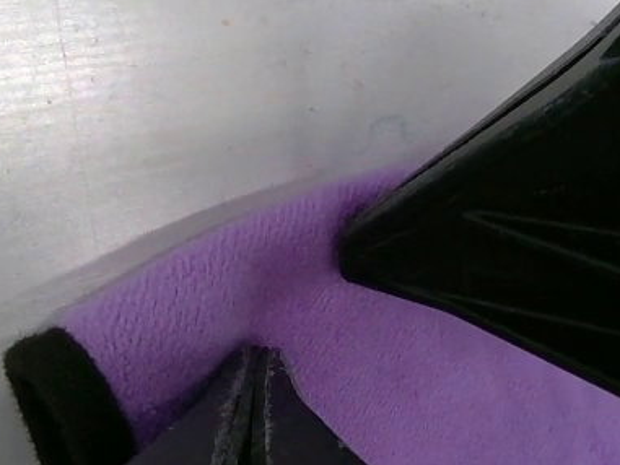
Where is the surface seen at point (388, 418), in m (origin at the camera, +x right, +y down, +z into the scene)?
(0.021, 0.050, 0.170)

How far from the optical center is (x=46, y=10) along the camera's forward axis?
0.12 meters

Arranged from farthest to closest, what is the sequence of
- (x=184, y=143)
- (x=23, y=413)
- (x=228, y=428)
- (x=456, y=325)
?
(x=456, y=325) > (x=184, y=143) > (x=23, y=413) > (x=228, y=428)

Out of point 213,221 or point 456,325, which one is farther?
point 456,325

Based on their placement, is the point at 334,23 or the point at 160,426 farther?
the point at 334,23

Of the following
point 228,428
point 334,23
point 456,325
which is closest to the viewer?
point 228,428

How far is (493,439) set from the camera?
0.631ft

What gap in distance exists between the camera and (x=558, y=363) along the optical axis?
0.12 m

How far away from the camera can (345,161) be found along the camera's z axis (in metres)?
0.17

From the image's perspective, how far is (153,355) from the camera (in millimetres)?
130

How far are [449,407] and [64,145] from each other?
12.5 cm

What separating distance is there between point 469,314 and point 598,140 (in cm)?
4.6

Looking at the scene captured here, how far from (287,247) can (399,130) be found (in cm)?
5.0

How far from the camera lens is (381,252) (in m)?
0.14

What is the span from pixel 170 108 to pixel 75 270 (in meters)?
0.04

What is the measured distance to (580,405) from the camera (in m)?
0.21

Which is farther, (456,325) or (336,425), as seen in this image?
(456,325)

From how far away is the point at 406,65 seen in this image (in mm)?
174

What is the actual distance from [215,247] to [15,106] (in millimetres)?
49

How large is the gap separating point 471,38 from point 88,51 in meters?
0.11

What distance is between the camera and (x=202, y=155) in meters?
0.14

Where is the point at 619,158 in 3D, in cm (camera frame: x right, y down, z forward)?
(4.7, -1.1, 9.7)

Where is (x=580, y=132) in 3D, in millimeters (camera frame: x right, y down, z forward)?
(42, -15, 99)
